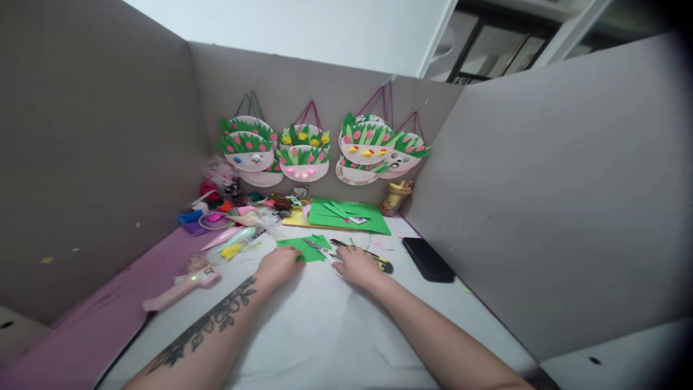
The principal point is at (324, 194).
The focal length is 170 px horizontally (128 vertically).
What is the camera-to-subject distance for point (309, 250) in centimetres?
47.2

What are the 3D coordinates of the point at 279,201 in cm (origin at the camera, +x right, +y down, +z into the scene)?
(-16.5, 3.3, 62.1)

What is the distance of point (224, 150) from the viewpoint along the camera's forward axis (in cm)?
57.7

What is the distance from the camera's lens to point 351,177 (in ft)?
2.08

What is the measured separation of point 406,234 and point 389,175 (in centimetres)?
29.1

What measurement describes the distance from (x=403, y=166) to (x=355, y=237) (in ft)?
1.25

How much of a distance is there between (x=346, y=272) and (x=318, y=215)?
291mm

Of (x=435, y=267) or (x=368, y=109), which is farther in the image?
(x=368, y=109)

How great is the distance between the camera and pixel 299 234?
0.53 meters

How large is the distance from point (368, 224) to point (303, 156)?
0.40 meters

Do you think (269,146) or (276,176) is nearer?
(269,146)

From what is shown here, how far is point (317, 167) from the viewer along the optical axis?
60.7cm

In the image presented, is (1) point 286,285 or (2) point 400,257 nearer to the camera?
(1) point 286,285

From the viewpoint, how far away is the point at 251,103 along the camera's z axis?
50.4 centimetres

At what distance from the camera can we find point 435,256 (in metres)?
0.51

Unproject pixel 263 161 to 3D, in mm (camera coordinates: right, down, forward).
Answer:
(-207, -152, 580)

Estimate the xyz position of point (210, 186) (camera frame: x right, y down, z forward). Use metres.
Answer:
(-0.387, -0.038, 0.579)

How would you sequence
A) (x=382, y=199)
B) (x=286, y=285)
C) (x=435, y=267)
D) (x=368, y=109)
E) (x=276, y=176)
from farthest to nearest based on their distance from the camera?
(x=382, y=199) → (x=276, y=176) → (x=368, y=109) → (x=435, y=267) → (x=286, y=285)

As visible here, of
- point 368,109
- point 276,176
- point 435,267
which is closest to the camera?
point 435,267

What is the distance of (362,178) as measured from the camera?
2.091 feet

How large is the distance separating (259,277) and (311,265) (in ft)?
0.50

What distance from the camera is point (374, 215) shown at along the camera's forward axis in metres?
0.67

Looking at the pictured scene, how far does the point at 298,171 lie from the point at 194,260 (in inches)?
16.79
